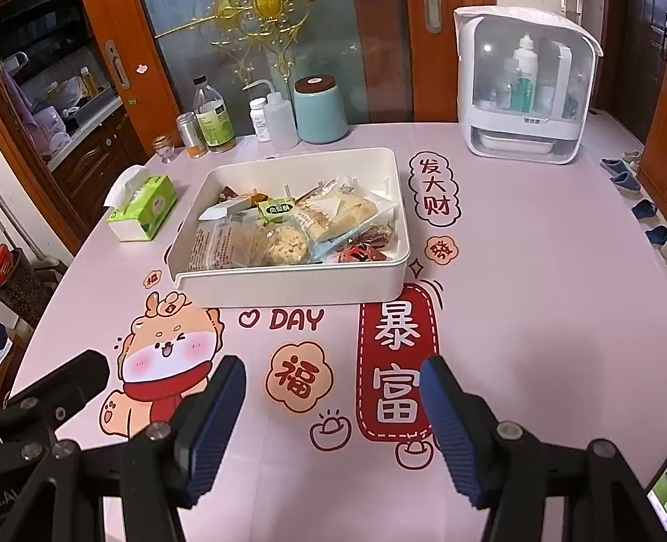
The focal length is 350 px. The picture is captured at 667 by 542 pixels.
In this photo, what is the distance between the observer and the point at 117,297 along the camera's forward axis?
519 millimetres

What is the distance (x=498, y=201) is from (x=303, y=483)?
0.511 meters

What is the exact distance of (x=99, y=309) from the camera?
19.94 inches

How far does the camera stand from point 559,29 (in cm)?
39.4

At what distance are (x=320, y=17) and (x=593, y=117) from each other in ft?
8.921

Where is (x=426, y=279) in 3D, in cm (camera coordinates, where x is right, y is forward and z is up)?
(12.5, 45.6, -1.1)

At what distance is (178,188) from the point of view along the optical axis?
0.710 m

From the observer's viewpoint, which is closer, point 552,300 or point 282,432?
point 282,432

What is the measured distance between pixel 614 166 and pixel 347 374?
240.1 centimetres

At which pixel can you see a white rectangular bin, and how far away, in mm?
(292,286), 413 mm

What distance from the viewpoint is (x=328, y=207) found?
18.63 inches

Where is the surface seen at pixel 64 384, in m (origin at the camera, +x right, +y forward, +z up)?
(-0.098, 0.094, -0.041)

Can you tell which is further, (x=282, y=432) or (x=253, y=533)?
(x=282, y=432)

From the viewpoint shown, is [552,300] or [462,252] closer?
[552,300]

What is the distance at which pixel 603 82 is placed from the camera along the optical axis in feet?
6.165

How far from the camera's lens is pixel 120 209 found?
21.90 inches

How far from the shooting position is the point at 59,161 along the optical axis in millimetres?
1111

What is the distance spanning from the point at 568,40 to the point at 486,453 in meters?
0.668
